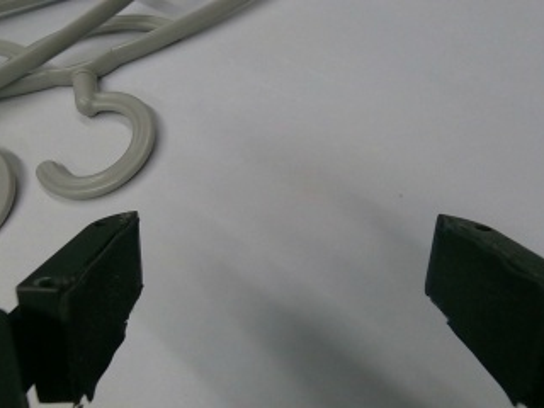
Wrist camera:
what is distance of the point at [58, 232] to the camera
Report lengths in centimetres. 16.7
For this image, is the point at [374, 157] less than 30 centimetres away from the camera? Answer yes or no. yes
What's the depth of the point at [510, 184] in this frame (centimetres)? 16.5
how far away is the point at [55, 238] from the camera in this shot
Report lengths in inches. 6.5
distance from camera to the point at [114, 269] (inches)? 3.0
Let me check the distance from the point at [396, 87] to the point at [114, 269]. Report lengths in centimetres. 17.3
